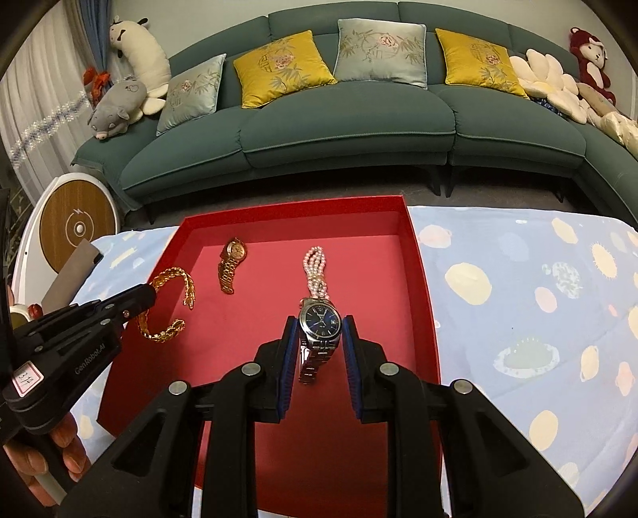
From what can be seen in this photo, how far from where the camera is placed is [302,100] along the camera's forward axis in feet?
2.46

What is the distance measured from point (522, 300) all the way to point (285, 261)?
23.7 cm

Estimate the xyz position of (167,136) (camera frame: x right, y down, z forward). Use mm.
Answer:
(-703, -566, 874)

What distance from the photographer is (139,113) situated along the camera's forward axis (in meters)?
0.88

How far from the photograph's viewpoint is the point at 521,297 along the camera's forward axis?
0.547ft

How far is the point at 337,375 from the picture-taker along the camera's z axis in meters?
0.16

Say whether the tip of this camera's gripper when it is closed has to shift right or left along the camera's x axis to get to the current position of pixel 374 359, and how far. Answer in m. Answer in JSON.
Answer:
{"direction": "right", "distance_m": 0.019}

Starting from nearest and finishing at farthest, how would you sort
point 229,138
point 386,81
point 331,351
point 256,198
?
point 331,351, point 229,138, point 386,81, point 256,198

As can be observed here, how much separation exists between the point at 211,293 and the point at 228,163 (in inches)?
26.85

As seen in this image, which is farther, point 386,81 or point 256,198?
point 256,198

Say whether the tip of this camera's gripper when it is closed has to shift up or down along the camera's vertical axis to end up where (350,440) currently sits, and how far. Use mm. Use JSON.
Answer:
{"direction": "down", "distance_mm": 84}

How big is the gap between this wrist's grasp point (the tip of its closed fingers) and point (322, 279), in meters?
0.09

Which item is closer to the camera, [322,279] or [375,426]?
[375,426]

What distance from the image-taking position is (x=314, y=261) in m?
0.23

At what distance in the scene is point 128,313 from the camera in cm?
12.5

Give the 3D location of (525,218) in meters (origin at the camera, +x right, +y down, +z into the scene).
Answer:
(0.258, -0.050, 0.224)

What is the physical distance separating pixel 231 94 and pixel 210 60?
27.3 centimetres

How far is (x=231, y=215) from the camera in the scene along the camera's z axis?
245 millimetres

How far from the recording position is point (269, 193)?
107.3cm

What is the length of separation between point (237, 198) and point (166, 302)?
96.6 centimetres

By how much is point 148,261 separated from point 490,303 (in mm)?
410

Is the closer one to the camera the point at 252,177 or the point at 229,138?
the point at 229,138

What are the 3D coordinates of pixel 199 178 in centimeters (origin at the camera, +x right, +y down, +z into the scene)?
(-45.3, -30.4, 81.6)

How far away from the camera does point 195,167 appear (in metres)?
0.77

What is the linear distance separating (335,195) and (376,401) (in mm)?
953

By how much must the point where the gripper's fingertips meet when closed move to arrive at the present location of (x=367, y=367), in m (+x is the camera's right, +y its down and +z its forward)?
(0.016, 0.002, -0.049)

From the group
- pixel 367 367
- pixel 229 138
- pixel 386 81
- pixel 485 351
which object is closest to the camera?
pixel 367 367
